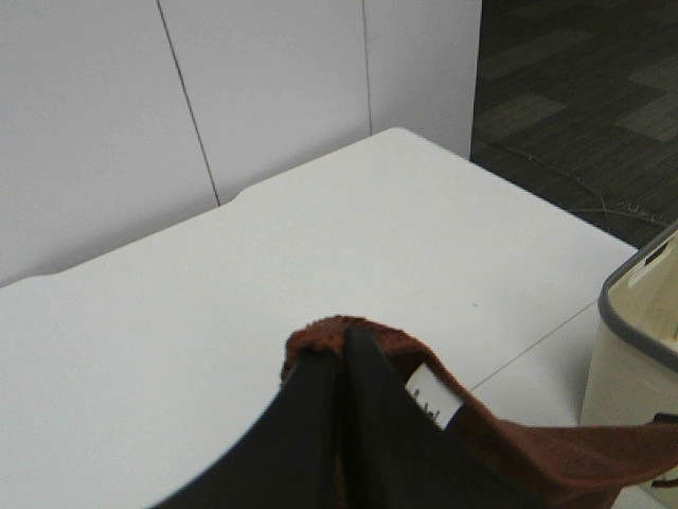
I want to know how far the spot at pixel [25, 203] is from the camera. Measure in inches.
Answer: around 33.0 inches
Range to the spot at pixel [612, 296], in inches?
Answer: around 19.9 inches
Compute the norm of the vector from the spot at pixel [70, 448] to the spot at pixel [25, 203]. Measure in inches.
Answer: around 16.1 inches
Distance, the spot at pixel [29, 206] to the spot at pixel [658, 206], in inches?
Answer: around 83.9 inches
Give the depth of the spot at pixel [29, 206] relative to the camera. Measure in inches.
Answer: around 33.2 inches
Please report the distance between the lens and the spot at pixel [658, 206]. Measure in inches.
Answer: around 81.2 inches
